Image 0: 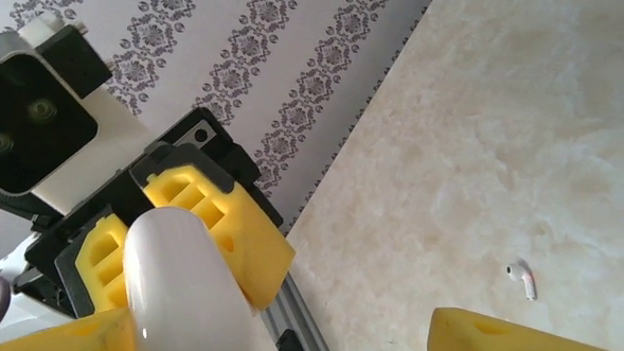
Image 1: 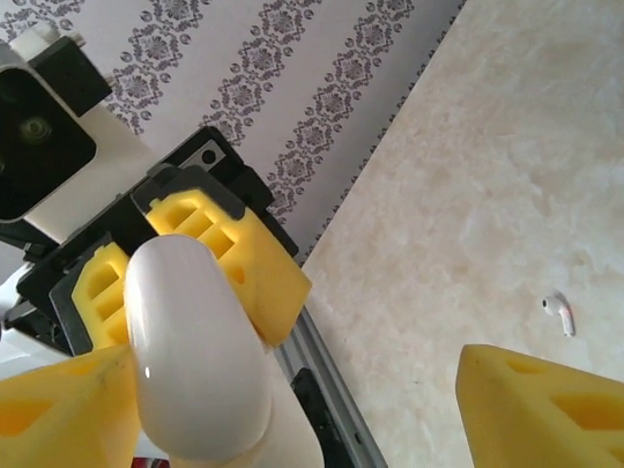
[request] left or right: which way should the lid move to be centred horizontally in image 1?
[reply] Right.
